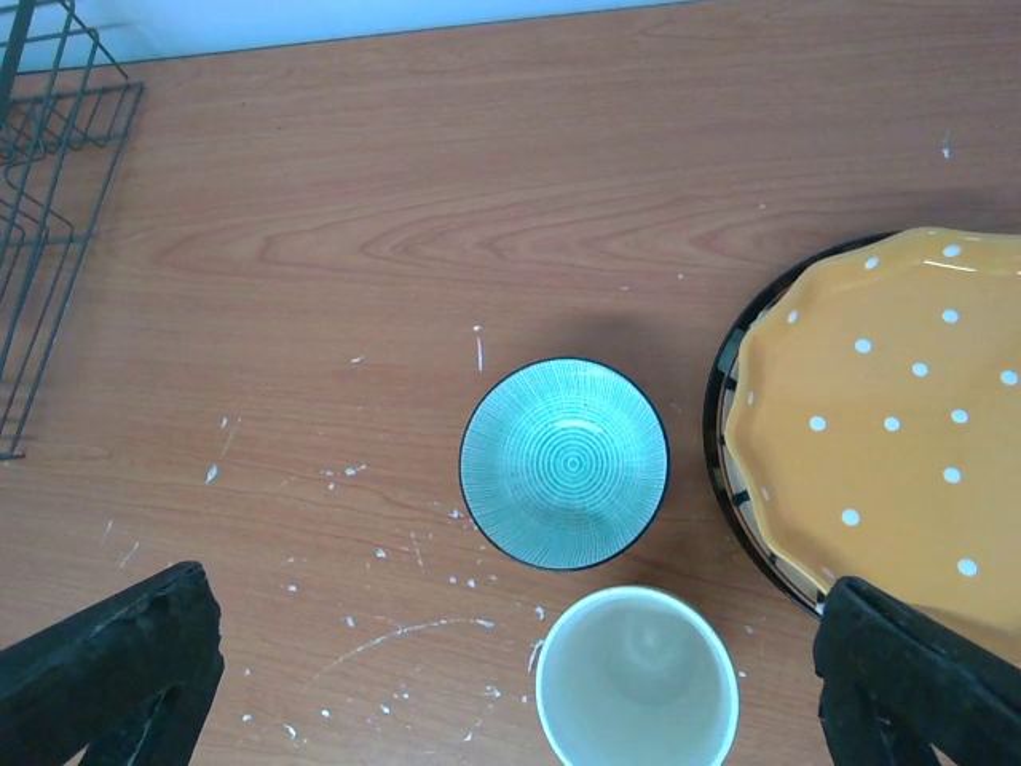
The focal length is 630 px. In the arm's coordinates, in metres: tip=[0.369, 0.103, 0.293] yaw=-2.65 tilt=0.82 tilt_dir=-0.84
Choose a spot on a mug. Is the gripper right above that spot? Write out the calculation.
Mug: at (635, 682)
Going straight down, the gripper lands at: (630, 582)
Error right in the picture ≈ -0.009 m
Error up in the picture ≈ -0.052 m
Picture right, in the arm's axes = (cos(yaw), sin(yaw)) = (cos(-2.65), sin(-2.65)) = (-0.882, -0.472)
Picture up, in the arm's axes = (-sin(yaw), cos(yaw)) = (0.472, -0.882)
Move = error right · picture right + error up · picture up = -0.009 · (-0.882, -0.472) + (-0.052) · (0.472, -0.882) = (-0.017, 0.050) m
Goal = tip + move = (0.369, 0.103) + (-0.017, 0.050) = (0.352, 0.153) m
Length of the move = √((-0.017)² + 0.050²) = 0.053 m
Lined up (within 0.02 m)? 0.053 ≥ 0.02, so no
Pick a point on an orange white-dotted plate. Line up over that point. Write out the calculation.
Orange white-dotted plate: at (873, 423)
Going straight down, the gripper lands at: (630, 582)
Error right in the picture ≈ 0.115 m
Error up in the picture ≈ 0.071 m
Picture right, in the arm's axes = (cos(yaw), sin(yaw)) = (cos(-2.65), sin(-2.65)) = (-0.882, -0.472)
Picture up, in the arm's axes = (-sin(yaw), cos(yaw)) = (0.472, -0.882)
Move = error right · picture right + error up · picture up = 0.115 · (-0.882, -0.472) + 0.071 · (0.472, -0.882) = (-0.068, -0.117) m
Goal = tip + move = (0.369, 0.103) + (-0.068, -0.117) = (0.301, -0.014) m
Length of the move = √((-0.068)² + (-0.117)²) = 0.135 m
Lined up already (within 0.02 m)? 0.135 ≥ 0.02, so no
